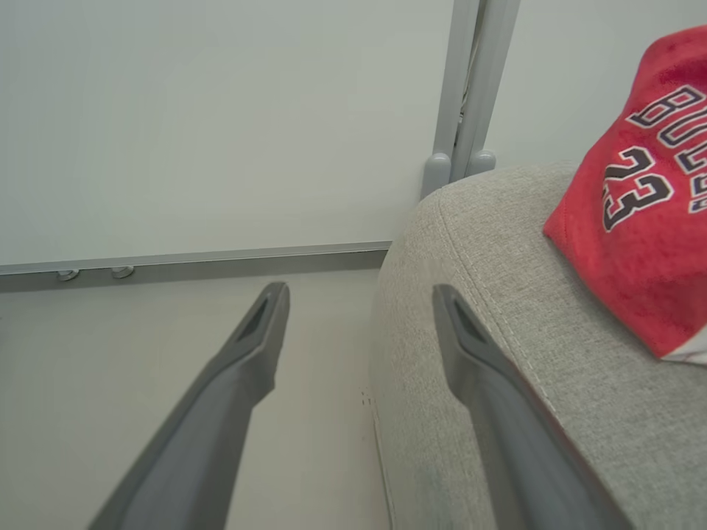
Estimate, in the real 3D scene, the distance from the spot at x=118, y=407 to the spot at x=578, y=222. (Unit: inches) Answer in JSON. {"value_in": 21.5}
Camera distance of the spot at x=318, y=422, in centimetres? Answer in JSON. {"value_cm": 44.8}
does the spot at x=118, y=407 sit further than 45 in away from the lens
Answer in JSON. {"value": false}
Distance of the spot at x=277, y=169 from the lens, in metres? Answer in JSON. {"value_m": 0.507}
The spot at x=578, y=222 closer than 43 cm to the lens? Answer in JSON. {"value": true}
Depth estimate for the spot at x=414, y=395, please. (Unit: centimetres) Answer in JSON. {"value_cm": 20.8}
